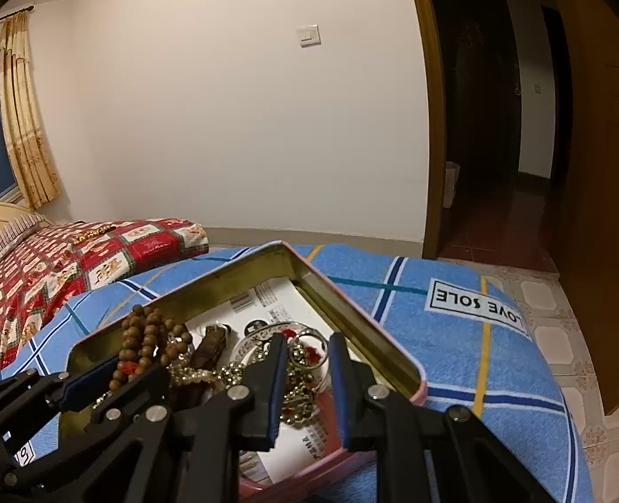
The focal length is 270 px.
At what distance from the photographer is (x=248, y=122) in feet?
3.69

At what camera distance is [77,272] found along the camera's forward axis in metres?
0.33

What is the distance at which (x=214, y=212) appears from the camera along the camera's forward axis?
1.49 m

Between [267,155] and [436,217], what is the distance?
2.687ft

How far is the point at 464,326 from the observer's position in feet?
0.50

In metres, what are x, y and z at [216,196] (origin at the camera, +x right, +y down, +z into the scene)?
(-0.516, -0.312, 1.425)

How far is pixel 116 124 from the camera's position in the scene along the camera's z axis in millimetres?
1333

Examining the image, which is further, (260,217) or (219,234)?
(219,234)

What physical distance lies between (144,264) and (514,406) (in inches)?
18.82

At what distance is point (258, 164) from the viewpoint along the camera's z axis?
1.24m

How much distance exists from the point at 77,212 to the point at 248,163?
5.348 feet

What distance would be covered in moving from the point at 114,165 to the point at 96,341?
6.658 feet

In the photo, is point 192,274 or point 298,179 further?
point 298,179

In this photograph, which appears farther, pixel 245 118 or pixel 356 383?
pixel 245 118

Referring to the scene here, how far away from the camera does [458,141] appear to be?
205.6 cm

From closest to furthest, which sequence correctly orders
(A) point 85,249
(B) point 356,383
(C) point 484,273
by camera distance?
(B) point 356,383
(A) point 85,249
(C) point 484,273

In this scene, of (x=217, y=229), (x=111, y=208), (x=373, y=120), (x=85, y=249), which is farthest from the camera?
(x=111, y=208)

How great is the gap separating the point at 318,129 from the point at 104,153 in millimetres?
1659

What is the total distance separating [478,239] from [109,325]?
5.439 feet

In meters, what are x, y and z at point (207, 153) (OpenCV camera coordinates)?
(-0.531, -0.525, 1.282)

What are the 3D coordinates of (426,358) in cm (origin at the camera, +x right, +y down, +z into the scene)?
(7.1, 6.3, 14.2)

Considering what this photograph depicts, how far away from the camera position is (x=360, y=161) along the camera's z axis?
1078 mm

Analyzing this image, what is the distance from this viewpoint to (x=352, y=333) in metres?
0.15
